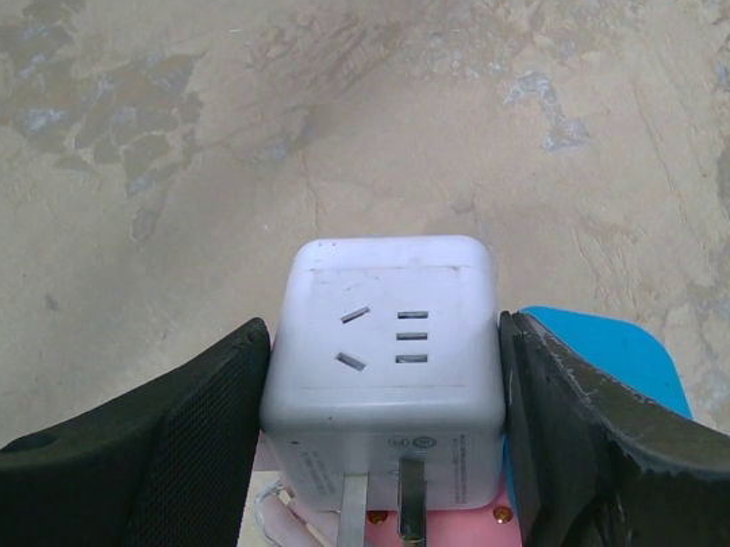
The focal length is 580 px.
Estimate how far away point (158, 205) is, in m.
0.322
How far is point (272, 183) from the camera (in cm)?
32.9
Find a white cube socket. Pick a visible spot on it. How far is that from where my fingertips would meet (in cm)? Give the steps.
Where the fingertips would meet: pixel (393, 323), depth: about 14.8 cm
White cube socket: pixel (381, 384), depth: about 13.0 cm
Ahead = object depth - fingertip depth = 13.0 - 14.8 = -1.8 cm
Right of the fingertips: about -0.2 cm
Down from the fingertips: about 1.1 cm
Straight-line distance = sqrt(ahead^2 + right^2 + down^2) = sqrt((-1.8)^2 + (-0.2)^2 + 1.1^2) = 2.1 cm
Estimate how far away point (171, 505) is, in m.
0.085
